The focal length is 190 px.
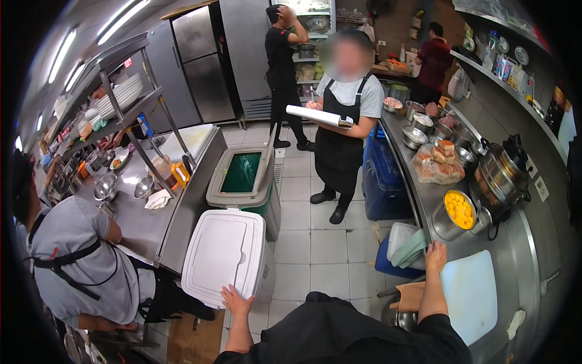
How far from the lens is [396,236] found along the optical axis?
1.121 meters

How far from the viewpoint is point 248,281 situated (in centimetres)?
71.6

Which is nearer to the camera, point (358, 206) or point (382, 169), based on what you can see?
point (382, 169)

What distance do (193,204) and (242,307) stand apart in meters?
0.645

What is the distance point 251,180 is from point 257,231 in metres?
0.664

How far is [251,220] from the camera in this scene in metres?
0.915

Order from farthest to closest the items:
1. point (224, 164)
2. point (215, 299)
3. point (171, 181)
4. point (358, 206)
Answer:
point (358, 206)
point (224, 164)
point (171, 181)
point (215, 299)

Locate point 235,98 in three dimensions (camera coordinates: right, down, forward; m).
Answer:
(-0.918, -1.250, 2.425)

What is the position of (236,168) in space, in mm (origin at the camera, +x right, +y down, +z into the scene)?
(-482, -125, 1405)

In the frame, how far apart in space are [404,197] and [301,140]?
1.406 m

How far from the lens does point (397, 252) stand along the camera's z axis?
0.911 metres

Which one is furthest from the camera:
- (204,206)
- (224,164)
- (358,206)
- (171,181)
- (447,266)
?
(358,206)

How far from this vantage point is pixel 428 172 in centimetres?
72.7

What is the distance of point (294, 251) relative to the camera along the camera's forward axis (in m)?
1.545

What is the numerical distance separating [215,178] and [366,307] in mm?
1496

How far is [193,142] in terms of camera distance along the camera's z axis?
1.034 m

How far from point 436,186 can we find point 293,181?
4.936 ft

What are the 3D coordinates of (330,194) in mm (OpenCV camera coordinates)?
(302, 95, 1763)

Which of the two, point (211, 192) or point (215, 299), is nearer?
point (215, 299)

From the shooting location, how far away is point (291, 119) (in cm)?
201.0

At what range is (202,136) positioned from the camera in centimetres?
110.2

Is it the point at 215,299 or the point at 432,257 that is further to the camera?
the point at 215,299

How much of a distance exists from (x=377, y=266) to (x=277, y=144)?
1814mm
